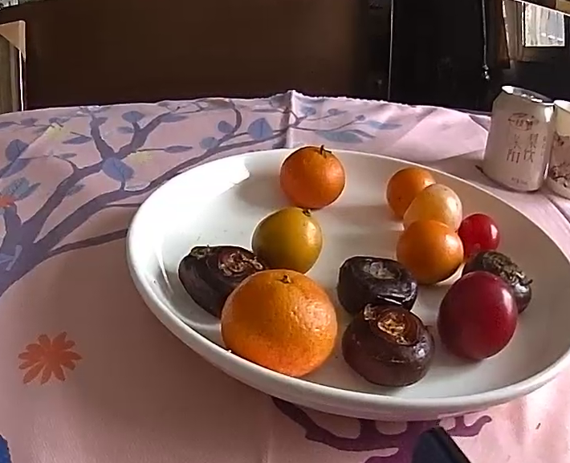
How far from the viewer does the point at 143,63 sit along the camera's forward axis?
1087 mm

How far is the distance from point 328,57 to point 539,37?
575mm

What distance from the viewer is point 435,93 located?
1144mm

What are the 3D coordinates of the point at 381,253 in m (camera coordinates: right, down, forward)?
(0.061, 0.013, 0.306)

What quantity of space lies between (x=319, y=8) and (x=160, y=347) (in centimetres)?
106.5

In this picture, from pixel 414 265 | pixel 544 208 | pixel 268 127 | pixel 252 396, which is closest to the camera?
pixel 252 396

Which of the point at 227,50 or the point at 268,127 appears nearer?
the point at 268,127

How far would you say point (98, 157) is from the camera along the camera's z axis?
1.428 feet

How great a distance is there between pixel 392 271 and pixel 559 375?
11.1 cm

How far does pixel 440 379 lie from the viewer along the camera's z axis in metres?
0.211

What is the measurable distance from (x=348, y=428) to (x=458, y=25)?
112.8 cm

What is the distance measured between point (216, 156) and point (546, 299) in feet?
1.001

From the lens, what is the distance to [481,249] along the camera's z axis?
0.971 ft

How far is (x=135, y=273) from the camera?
21.5 cm

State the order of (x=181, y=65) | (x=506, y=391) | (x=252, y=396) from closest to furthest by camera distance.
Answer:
(x=506, y=391) < (x=252, y=396) < (x=181, y=65)

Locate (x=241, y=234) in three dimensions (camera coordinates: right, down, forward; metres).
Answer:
(-0.028, 0.002, 0.313)

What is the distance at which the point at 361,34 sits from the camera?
1.132 m

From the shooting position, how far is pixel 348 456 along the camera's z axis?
181 millimetres

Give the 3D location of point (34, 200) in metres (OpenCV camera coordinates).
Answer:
(-0.196, -0.029, 0.356)

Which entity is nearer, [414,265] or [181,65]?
[414,265]

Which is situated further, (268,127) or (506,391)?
(268,127)

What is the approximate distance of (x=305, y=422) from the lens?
0.194m

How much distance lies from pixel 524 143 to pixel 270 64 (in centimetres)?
82.0
